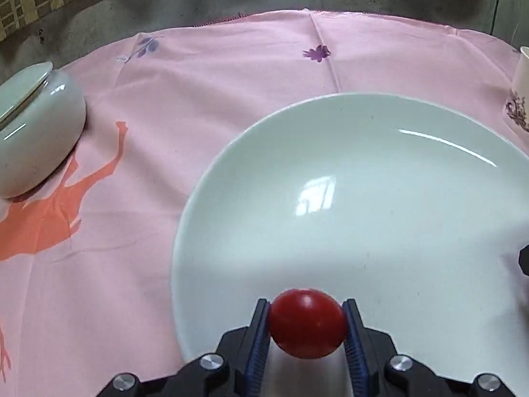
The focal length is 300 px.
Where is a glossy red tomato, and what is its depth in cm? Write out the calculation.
Position in the image: (306, 322)
Edge pixels: (268, 324), (346, 324)
Apparent span = 346 − 268 = 78 px
True span ≈ 2.8 cm
Depth = focal length × true span ÷ apparent span = 300 × 2.8 ÷ 78 = 10.8 cm
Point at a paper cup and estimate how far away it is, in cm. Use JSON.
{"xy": [527, 105], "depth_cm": 21.0}
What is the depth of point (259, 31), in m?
0.309
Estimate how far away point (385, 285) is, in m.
0.151
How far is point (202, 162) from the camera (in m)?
0.195
